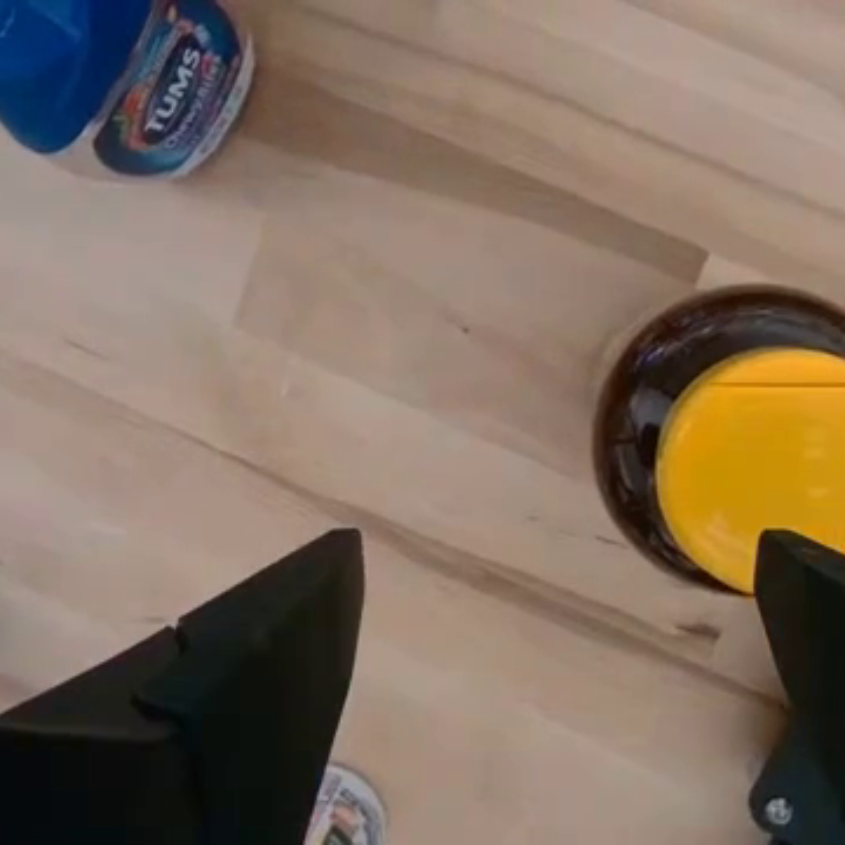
### If a robot misplaced the yellow cap near (787, 442) onto the blue bottle near (109, 78)'s location, which direction in the image fixes it, left or right?
right

### If x increases rightward in the image, is the image x of the blue bottle near (109, 78) minus the image x of the yellow cap near (787, 442) negative or positive?
negative

